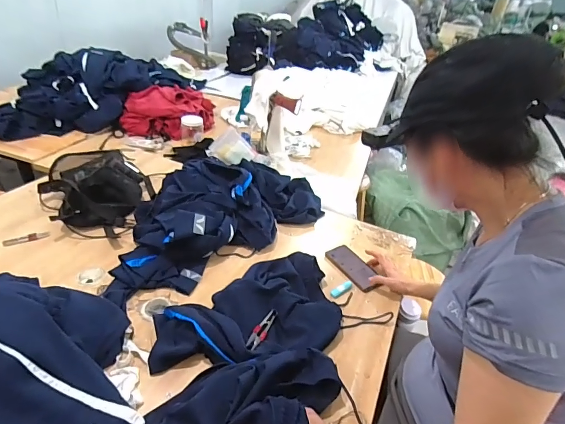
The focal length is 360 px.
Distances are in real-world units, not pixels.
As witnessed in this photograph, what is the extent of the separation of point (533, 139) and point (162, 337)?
0.719m

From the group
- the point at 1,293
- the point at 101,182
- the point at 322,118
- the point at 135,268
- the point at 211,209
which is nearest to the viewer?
the point at 1,293

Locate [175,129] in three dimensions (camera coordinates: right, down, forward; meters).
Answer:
(-0.492, -0.380, 1.637)

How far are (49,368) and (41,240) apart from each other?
0.559m

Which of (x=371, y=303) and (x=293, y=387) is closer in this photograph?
(x=293, y=387)

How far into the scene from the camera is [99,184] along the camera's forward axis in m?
1.066

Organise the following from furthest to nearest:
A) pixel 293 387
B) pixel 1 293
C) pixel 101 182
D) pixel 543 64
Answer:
1. pixel 101 182
2. pixel 293 387
3. pixel 1 293
4. pixel 543 64

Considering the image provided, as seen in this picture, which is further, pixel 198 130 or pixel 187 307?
pixel 198 130

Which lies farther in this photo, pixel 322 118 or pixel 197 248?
pixel 322 118

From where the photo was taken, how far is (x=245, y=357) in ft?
2.233

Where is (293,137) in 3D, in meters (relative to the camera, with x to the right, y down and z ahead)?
(0.053, -0.363, 1.749)

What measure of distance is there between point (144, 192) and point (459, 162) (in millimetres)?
976

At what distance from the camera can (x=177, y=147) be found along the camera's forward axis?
1568 millimetres

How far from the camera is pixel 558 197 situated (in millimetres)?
462

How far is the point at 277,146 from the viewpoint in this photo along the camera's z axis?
1.466m

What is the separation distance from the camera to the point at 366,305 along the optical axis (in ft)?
2.849

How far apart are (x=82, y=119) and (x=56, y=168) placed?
57.3 centimetres

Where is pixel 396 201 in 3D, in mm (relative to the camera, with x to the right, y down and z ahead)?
(646, -60, 2017)

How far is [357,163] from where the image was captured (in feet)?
5.498

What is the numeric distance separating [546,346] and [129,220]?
0.989 metres

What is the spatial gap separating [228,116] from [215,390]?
1.564 metres

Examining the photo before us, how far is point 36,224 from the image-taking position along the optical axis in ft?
3.288

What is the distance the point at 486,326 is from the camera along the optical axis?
0.410 metres
